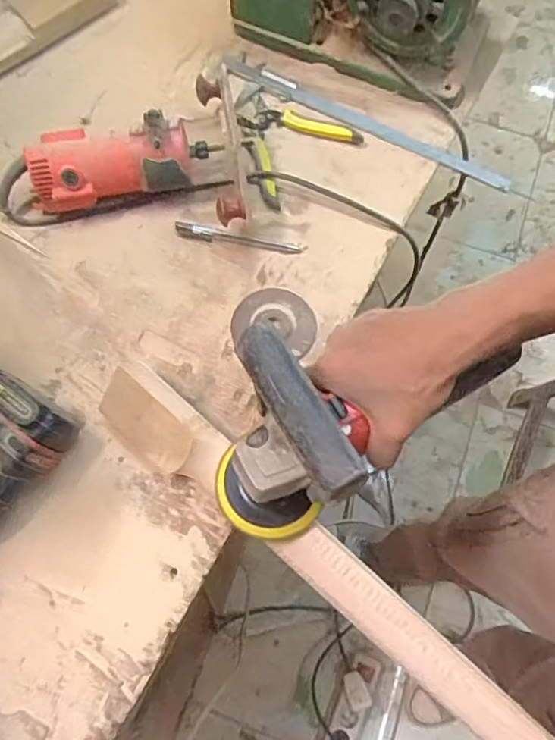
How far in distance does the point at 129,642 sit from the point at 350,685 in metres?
0.729

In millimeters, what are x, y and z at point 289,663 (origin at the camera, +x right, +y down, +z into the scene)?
(24, 592, 1129)

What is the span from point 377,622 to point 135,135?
0.525 metres

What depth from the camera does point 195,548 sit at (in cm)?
52.5

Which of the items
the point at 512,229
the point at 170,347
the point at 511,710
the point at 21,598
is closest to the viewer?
the point at 511,710

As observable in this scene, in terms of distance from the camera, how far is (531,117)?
1.538 metres

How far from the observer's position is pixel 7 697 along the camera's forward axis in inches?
19.20

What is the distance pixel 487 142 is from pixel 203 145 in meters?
1.160

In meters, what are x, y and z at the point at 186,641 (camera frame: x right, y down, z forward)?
(-0.179, 0.538, 1.109)

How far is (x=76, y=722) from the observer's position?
47.5 centimetres

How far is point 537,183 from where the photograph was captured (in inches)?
58.40

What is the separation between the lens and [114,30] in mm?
720

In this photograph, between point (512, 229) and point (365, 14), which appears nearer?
point (365, 14)

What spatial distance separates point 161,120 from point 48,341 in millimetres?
261

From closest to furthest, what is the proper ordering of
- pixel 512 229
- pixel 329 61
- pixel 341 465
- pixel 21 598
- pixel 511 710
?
1. pixel 341 465
2. pixel 511 710
3. pixel 21 598
4. pixel 329 61
5. pixel 512 229

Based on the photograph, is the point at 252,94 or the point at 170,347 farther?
the point at 252,94

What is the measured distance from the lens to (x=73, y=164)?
58.4cm

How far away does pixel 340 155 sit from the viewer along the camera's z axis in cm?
66.8

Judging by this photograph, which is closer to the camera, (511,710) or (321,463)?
(321,463)

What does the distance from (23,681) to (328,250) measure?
0.513 metres

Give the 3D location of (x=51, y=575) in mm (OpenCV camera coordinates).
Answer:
(-208, 190, 516)

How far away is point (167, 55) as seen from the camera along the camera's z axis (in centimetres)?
71.6

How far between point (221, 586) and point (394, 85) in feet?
3.119
